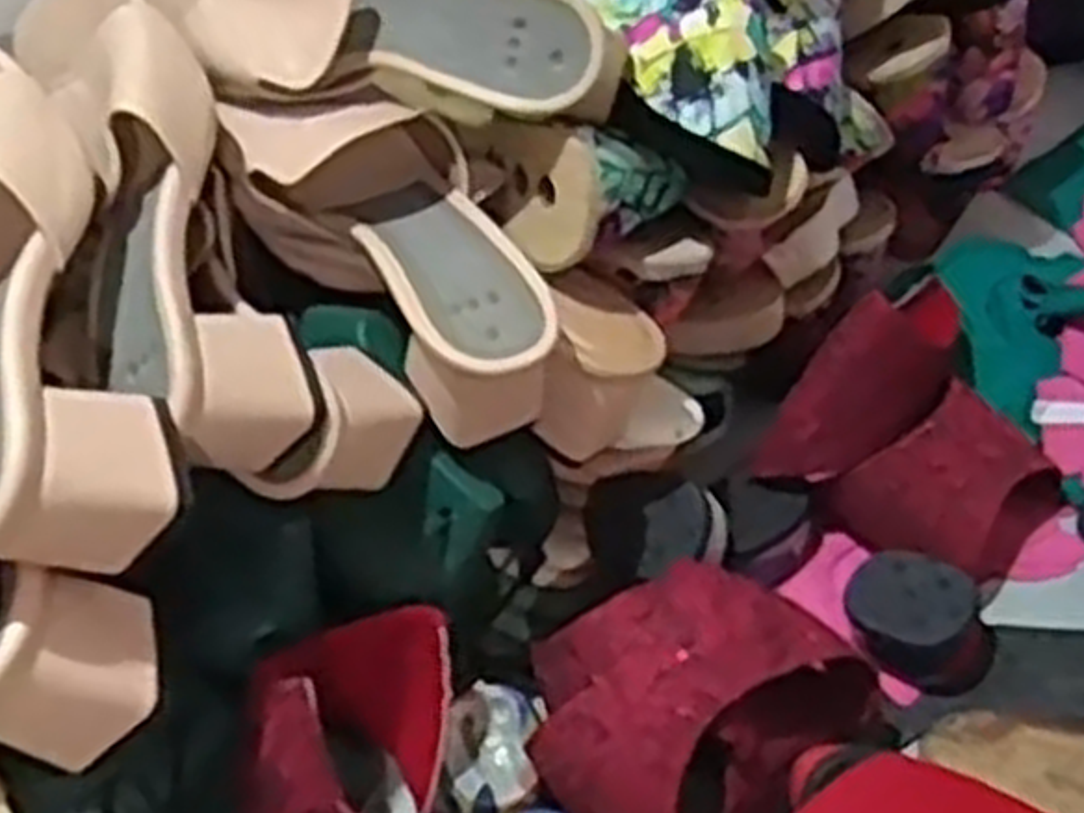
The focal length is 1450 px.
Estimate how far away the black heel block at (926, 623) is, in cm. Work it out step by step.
Endpoints: (843, 603), (985, 603)
Physical size ≈ 6.6 cm
Size in pixels = 985 - 843 = 142 px
Depth = focal length · physical size / size in pixels = 1450 · 6.6 / 142 = 67.4 cm
